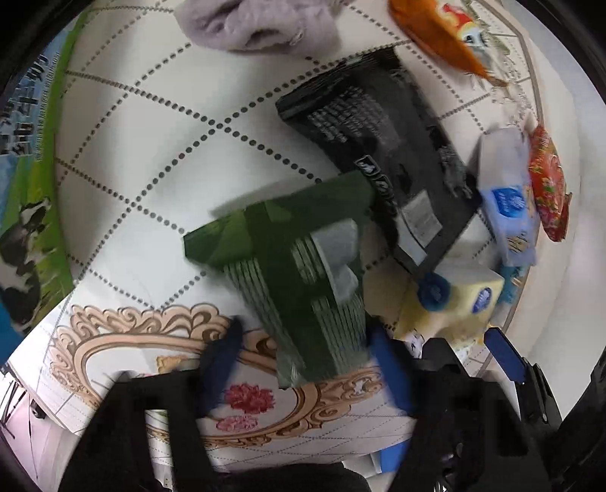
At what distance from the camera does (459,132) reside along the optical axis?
10.8cm

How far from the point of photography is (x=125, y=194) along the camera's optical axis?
90mm

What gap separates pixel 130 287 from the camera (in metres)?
0.11

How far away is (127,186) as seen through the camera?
0.09m

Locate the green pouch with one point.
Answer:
(299, 280)

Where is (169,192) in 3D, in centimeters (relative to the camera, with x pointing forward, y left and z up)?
(9.6, 6.6, 3.2)

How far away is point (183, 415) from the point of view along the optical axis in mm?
51

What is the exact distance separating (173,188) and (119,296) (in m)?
0.08

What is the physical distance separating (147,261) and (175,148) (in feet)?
0.20

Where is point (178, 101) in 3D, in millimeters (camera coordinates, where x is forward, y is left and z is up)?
(80, 61, 75)

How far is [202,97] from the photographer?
8.2 cm

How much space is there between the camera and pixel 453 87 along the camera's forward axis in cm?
9.6

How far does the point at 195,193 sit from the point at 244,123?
0.04 metres

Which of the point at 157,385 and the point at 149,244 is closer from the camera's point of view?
the point at 157,385

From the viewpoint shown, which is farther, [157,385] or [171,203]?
[171,203]

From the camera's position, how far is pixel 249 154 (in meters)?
0.10

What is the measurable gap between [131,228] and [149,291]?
0.04m
